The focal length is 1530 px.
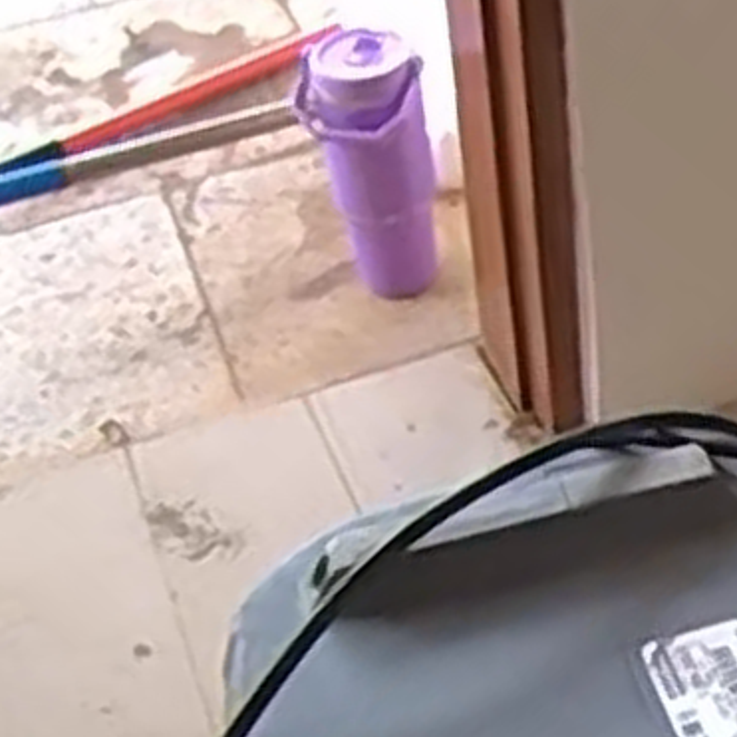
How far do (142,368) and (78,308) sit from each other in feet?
0.33

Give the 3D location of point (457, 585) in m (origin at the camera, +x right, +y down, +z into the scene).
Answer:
(0.027, 0.065, 0.460)

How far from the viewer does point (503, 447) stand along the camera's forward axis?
3.955 feet

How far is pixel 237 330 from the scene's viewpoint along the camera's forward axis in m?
1.36

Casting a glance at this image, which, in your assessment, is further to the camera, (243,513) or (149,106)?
(149,106)

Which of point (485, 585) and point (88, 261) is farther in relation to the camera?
point (88, 261)

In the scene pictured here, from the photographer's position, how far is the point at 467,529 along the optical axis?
46.1cm

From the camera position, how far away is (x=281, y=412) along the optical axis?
1.27 meters

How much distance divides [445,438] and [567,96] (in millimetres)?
341

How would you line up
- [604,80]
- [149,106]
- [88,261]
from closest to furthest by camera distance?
[604,80]
[88,261]
[149,106]

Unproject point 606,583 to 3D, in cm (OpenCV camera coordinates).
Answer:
(7.2, 6.5, 45.8)

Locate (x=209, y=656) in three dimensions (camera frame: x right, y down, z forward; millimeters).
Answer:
(-110, 202, 1100)

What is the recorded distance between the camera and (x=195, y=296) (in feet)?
4.62

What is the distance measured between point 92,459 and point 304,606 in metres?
0.81

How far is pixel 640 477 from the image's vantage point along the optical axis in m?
0.47

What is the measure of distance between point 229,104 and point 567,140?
0.64 meters

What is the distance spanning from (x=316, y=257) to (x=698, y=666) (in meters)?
1.02

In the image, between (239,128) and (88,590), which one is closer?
(88,590)

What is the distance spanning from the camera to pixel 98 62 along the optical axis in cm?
171.8

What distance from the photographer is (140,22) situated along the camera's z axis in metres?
1.77

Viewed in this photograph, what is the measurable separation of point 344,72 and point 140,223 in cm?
38.1

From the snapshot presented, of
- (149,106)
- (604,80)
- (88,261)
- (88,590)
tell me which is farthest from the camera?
(149,106)

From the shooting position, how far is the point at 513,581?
1.511ft
